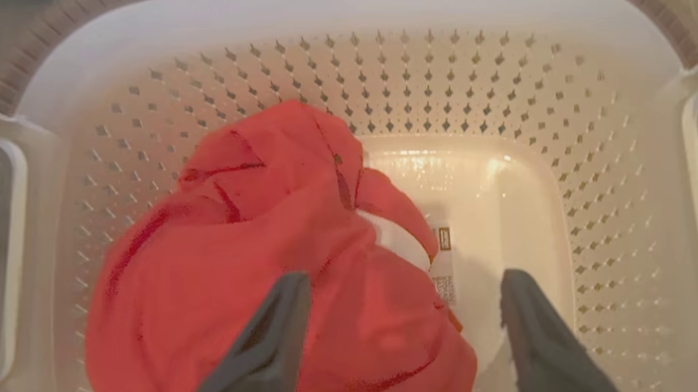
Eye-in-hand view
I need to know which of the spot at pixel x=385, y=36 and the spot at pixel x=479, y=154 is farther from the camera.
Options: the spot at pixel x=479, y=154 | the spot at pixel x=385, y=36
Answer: the spot at pixel x=479, y=154
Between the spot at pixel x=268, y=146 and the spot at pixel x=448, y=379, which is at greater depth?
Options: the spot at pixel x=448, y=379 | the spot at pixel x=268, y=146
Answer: the spot at pixel x=268, y=146
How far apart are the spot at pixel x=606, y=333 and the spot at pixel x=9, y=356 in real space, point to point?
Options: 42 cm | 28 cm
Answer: 28 cm
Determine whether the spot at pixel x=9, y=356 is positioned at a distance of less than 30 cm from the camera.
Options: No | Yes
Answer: Yes
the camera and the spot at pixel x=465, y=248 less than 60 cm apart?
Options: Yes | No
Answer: Yes
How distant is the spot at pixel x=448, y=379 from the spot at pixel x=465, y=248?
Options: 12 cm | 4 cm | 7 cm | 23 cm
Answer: 12 cm
